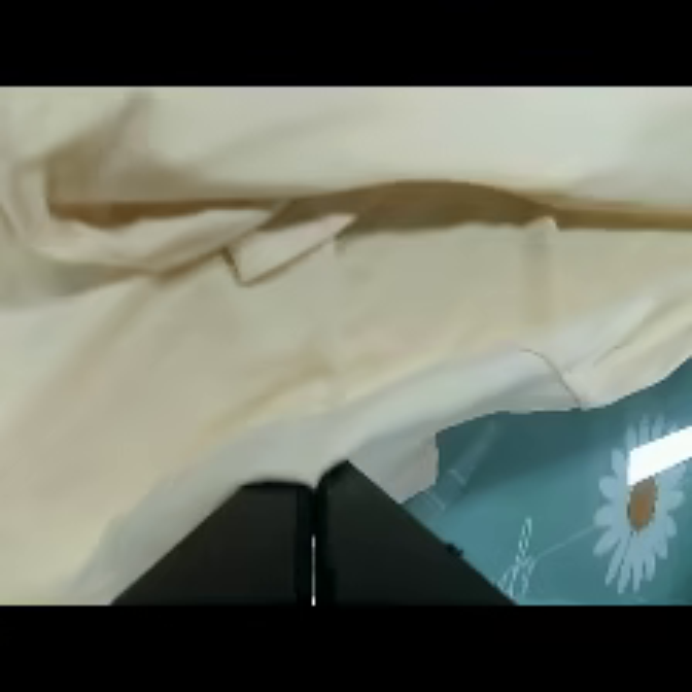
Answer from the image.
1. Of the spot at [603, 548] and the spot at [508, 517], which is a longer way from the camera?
the spot at [603, 548]
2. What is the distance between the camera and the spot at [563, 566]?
approximately 44.5 cm
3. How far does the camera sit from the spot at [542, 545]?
approximately 42.8 cm
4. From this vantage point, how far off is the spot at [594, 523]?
approximately 46.2 cm
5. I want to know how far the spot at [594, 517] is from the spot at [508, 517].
approximately 8.8 cm
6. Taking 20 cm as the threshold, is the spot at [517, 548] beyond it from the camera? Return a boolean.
true
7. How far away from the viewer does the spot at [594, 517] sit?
approximately 46.1 cm
